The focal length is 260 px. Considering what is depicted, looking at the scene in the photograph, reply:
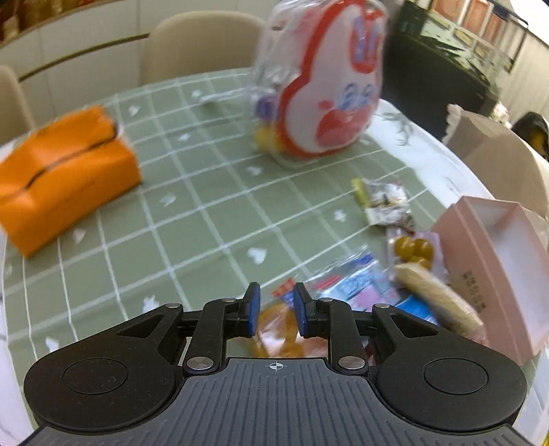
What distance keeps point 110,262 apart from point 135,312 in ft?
0.17

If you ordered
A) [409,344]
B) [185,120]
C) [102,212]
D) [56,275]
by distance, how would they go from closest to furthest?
[409,344] < [56,275] < [102,212] < [185,120]

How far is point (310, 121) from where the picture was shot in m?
0.23

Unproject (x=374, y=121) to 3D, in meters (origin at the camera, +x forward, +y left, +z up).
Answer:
(0.422, -0.184, 0.194)

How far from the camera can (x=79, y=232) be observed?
0.630ft

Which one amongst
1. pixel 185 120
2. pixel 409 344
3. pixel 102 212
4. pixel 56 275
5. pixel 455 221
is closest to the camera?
pixel 409 344

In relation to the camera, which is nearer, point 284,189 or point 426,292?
point 426,292

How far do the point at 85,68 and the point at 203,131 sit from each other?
874mm

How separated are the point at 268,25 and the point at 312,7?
4.6 centimetres

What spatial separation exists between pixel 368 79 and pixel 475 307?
280 millimetres

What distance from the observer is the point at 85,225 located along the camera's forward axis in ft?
0.65

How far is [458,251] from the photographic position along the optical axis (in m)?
0.23

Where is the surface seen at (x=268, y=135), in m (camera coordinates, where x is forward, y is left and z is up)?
(0.248, 0.006, 0.092)

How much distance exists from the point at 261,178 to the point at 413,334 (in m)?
0.23

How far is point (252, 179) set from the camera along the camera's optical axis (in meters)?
0.27

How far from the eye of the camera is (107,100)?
29.4 cm

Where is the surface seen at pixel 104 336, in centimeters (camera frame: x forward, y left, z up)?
(6.3, 5.4, -3.5)

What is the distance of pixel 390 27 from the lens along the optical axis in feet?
4.89

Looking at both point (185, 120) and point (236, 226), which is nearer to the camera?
point (236, 226)

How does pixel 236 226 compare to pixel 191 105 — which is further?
pixel 191 105

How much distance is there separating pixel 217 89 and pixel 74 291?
1.120 ft

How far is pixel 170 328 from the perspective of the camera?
0.249 ft

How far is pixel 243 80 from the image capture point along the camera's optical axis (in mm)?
375
